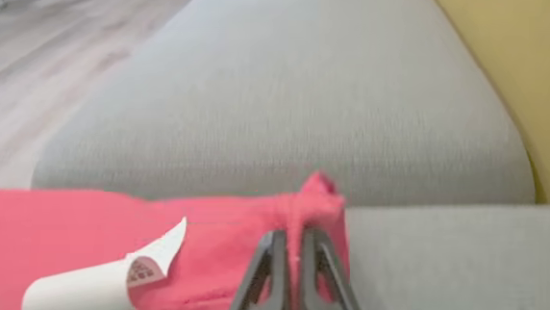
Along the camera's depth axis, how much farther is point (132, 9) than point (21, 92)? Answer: 3.1ft.
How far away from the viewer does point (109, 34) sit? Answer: 7.5ft.
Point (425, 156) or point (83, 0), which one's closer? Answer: Point (425, 156).
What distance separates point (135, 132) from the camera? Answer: 1.7ft.
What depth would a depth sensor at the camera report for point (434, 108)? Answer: 1.7ft.
